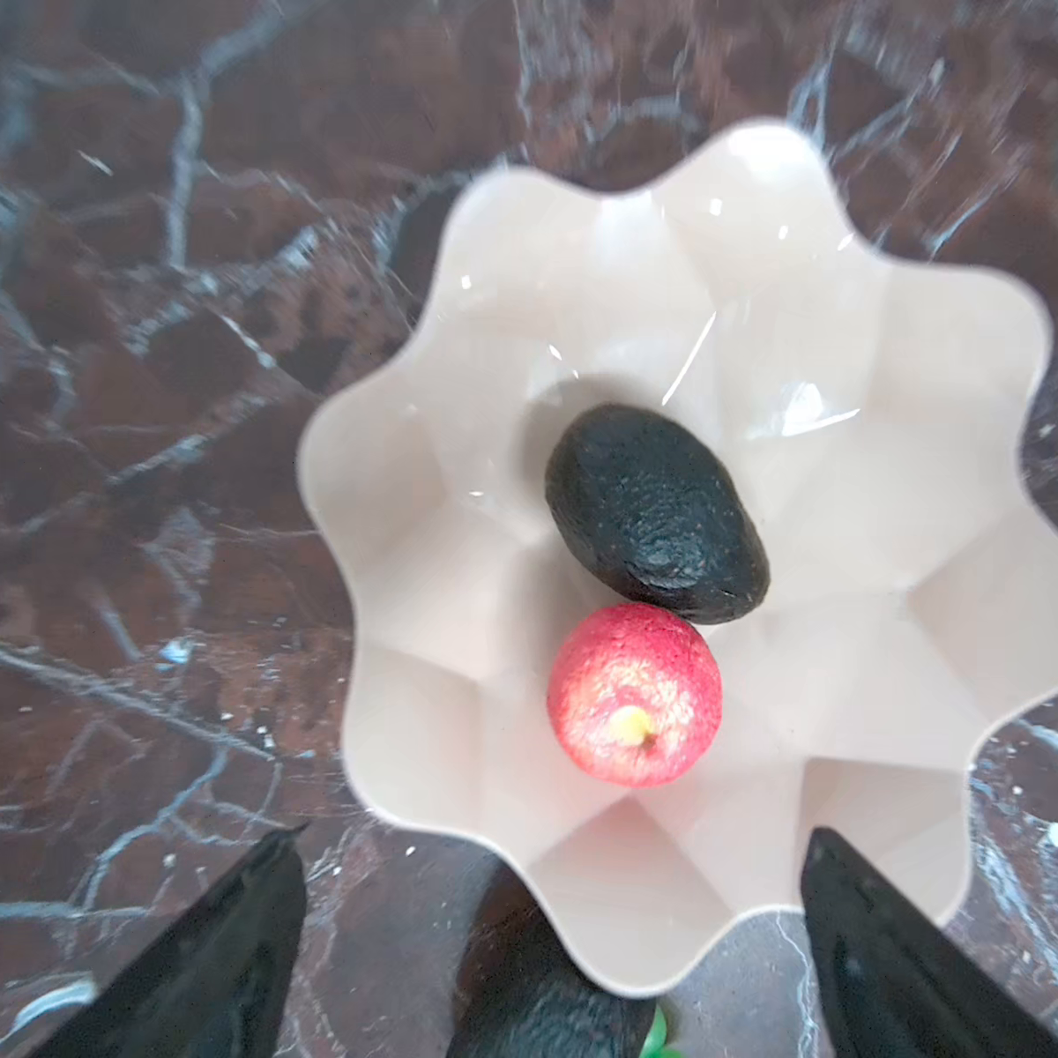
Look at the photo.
### With respect to the avocado at (656, 526), does the red apple at (633, 689) appear down or up in the frame? Return JSON.
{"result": "down"}

### width of the red apple at (633, 689) more than 0.03 metres? Return JSON.
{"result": true}

### Considering the gripper fingers open to 0.072 metres, is the avocado at (656, 526) too wide to fit between them? Return JSON.
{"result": false}

